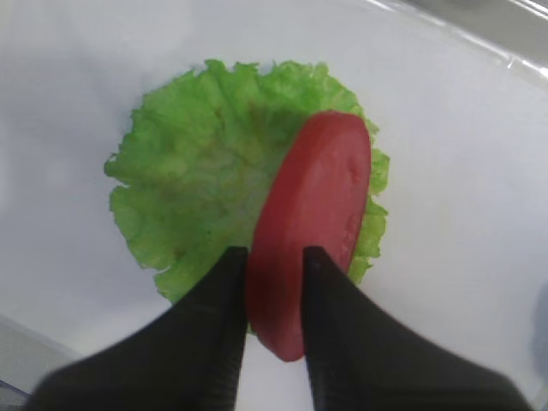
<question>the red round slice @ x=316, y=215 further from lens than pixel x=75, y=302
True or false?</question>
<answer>false</answer>
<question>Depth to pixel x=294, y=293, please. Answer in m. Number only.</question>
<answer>0.12</answer>
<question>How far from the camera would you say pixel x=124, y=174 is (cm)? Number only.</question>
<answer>19</answer>
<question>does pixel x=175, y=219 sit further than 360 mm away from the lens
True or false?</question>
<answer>false</answer>
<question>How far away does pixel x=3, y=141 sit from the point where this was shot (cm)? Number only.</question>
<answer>21</answer>
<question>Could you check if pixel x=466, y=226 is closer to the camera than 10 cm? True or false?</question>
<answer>false</answer>
